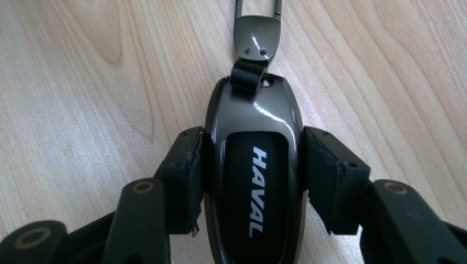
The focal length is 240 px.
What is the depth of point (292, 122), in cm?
8.1
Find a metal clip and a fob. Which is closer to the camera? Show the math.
Metal clip: pixel (257, 29), depth ≈ 10.4 cm
Fob: pixel (253, 184), depth ≈ 8.2 cm
Comparison: 8.2 < 10.4
Closer to the camera: fob
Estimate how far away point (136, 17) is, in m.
0.114
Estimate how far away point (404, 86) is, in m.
0.111
